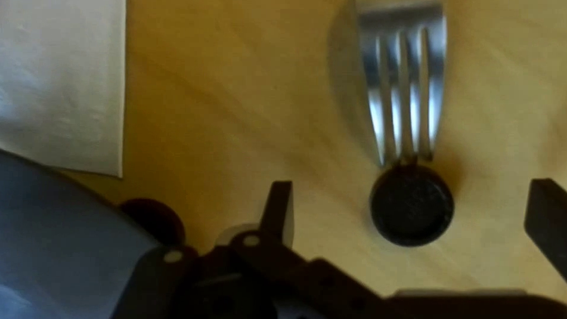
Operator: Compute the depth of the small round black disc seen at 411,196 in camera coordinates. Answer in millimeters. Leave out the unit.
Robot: 159
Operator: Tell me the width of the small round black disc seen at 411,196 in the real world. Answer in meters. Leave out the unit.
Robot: 0.030
